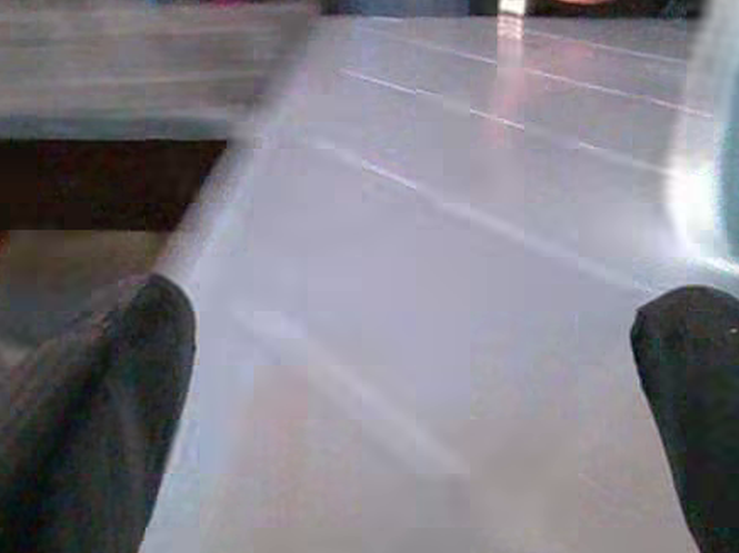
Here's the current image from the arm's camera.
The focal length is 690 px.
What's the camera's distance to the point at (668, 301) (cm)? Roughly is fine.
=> Maybe 10 cm.
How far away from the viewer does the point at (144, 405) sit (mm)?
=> Somewhere near 79 mm.
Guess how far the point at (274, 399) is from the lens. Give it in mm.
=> Around 177 mm.
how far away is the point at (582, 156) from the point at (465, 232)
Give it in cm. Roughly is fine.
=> ~11 cm
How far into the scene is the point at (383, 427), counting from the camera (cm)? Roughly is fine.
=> About 17 cm from the camera.
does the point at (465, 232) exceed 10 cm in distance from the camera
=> Yes.
